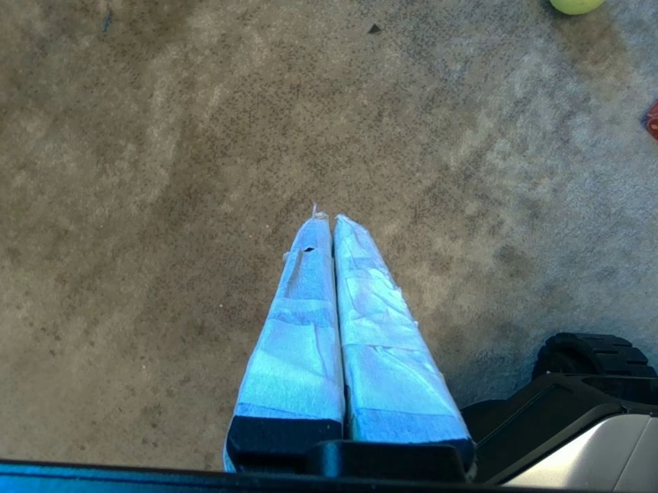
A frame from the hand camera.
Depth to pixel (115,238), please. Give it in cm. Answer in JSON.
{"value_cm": 52.7}
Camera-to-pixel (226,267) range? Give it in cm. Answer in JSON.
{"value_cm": 54.2}
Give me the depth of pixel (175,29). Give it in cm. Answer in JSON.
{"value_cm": 51.3}
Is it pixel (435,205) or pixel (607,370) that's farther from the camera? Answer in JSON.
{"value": "pixel (435,205)"}
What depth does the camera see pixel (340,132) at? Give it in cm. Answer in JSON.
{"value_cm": 54.0}
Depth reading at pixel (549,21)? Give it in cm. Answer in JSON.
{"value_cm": 55.1}
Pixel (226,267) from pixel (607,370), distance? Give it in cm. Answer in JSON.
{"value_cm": 41.8}
